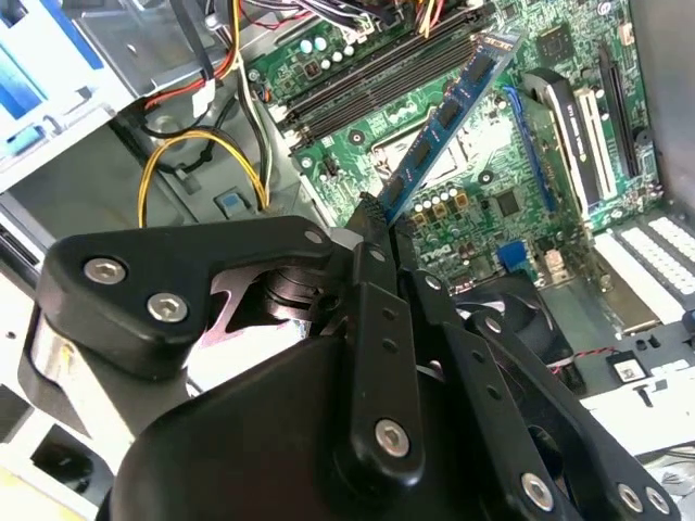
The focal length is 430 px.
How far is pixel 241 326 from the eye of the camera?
4.12 inches

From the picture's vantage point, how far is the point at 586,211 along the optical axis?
0.27 metres

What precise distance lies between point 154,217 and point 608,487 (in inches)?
12.37

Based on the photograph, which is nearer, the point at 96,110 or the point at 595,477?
the point at 595,477

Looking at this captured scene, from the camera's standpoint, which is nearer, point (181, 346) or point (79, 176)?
point (181, 346)

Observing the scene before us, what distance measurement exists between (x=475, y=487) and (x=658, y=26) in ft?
1.02

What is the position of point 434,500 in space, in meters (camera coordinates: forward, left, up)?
(0.064, -0.013, -0.036)

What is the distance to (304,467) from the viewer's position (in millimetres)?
60

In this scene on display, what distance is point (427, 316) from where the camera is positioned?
10.6cm

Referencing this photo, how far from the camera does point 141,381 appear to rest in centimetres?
7.1

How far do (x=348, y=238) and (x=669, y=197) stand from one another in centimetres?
32.6

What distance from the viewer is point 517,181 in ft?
1.10

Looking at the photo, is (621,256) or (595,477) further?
(621,256)

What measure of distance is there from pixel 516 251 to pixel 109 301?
34.5 centimetres

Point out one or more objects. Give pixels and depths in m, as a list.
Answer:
- ram (445, 121): 0.156 m

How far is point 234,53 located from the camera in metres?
0.27

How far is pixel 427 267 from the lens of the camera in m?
0.38

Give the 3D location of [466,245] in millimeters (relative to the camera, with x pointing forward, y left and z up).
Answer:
(368, -103, 11)
